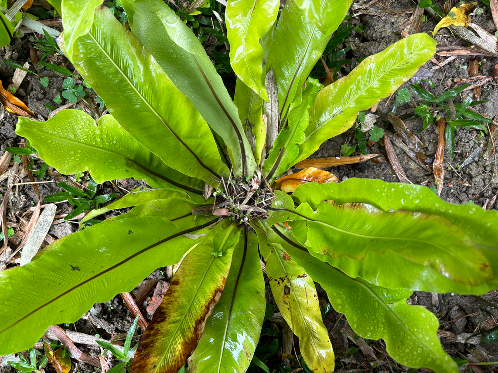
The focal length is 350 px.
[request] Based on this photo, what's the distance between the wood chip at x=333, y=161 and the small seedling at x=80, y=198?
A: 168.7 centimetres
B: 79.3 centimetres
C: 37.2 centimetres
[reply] C
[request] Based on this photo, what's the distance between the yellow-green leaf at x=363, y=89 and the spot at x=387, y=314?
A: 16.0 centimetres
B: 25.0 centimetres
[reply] B
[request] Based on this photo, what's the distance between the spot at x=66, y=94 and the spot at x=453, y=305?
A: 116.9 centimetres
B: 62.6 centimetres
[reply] B
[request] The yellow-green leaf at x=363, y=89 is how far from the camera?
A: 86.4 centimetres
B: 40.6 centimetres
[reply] B
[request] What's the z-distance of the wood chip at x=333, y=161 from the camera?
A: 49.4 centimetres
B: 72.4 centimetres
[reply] A
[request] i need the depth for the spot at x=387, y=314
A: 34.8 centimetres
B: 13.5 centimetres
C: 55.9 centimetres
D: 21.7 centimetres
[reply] A
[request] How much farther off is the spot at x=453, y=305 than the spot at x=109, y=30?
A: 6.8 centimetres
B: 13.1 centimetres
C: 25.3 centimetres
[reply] B
